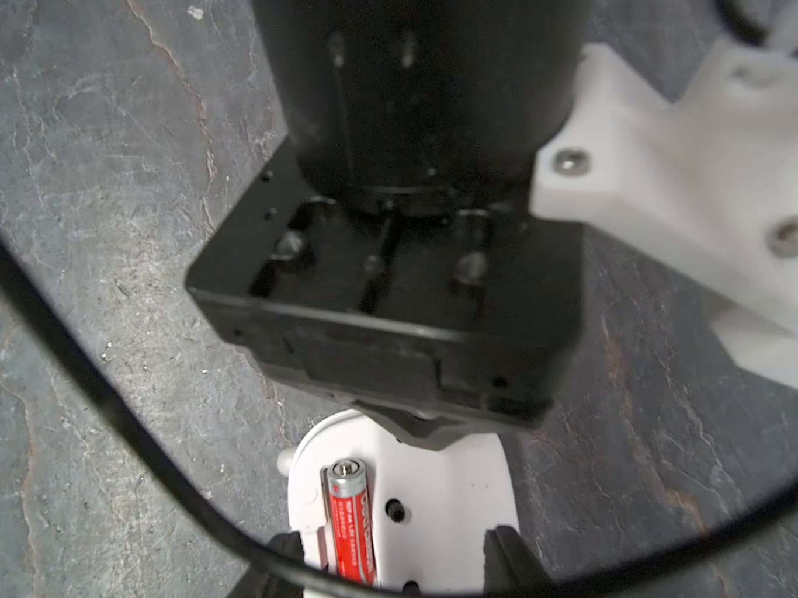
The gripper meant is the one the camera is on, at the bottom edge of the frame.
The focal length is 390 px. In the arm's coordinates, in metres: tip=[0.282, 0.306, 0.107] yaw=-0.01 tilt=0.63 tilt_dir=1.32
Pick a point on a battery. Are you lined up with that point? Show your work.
Battery: at (349, 494)
Spot straight below the gripper: (369, 501)
Offset right in the picture ≈ -0.008 m
Offset up in the picture ≈ 0.003 m
Picture right, in the arm's axes = (cos(yaw), sin(yaw)) = (cos(-0.01), sin(-0.01)) = (1.000, -0.010)
Picture up, in the arm's axes = (-sin(yaw), cos(yaw)) = (0.010, 1.000)
Move = offset right × picture right + offset up × picture up = -0.008 × (1.000, -0.010) + 0.003 × (0.010, 1.000) = (-0.008, 0.003) m
New position = tip + move = (0.282, 0.306) + (-0.008, 0.003) = (0.274, 0.309) m
Distance to move = √((-0.008)² + 0.003²) = 0.009 m
Lined up (within 0.02 m)? 0.009 < 0.02, so yes
